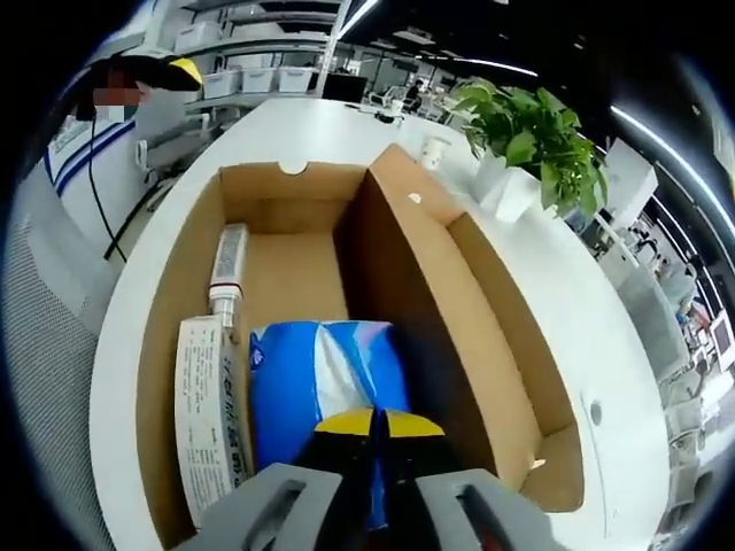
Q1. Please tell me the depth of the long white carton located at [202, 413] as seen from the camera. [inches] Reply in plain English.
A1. From the lens, the long white carton located at [202, 413] is about 3.3 in away.

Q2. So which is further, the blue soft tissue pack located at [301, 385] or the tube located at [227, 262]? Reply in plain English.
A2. Of the blue soft tissue pack located at [301, 385] and the tube located at [227, 262], the one with the larger depth is the tube.

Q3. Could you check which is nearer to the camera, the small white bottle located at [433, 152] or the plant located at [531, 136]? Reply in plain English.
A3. Of the small white bottle located at [433, 152] and the plant located at [531, 136], nearest the camera position is the plant.

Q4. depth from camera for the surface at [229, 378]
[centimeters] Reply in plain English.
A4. The range from the camera to the surface at [229, 378] is 11.6 cm.

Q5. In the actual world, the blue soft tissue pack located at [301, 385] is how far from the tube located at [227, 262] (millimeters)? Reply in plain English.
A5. As the crow flies, the blue soft tissue pack located at [301, 385] to the tube located at [227, 262] is 133 mm.

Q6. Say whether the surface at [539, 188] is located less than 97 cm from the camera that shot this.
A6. yes

